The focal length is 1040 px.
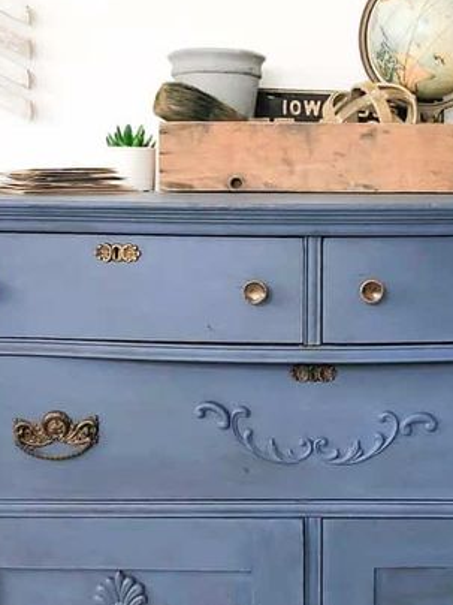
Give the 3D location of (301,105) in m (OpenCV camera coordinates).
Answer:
(0.14, -0.36, 1.91)

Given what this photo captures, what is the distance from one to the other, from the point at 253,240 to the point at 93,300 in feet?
0.82

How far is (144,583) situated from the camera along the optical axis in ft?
5.23

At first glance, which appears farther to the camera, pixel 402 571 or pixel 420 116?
pixel 420 116

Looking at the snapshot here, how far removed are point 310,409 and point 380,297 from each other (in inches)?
7.8

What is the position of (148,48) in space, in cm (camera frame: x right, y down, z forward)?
(-15, -50, 207)

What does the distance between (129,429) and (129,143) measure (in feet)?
1.98

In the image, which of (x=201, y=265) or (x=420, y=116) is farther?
(x=420, y=116)

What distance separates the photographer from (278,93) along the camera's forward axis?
1.92 m

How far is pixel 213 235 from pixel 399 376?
343mm

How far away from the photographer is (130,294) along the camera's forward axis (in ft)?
5.03

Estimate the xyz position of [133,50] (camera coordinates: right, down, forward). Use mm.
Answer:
(-180, -498, 2071)

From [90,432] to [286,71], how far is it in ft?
2.80

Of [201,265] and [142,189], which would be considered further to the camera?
[142,189]

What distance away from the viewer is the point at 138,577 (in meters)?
1.59

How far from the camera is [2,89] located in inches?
81.9

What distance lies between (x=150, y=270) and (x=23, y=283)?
190mm

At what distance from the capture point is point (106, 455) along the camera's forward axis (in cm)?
158

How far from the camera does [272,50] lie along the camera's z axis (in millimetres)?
2035

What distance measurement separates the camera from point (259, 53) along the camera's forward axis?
2009mm

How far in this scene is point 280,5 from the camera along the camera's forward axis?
2.03 m
